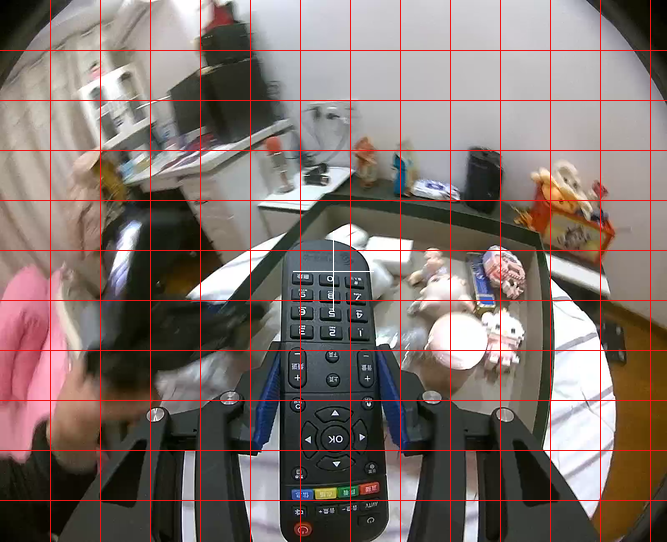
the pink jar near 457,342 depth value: 158 mm
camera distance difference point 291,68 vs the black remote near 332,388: 756 mm
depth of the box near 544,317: 164 mm
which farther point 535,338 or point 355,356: Point 535,338
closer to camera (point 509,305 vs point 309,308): Point 309,308
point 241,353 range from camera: 248 mm
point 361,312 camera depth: 117 mm
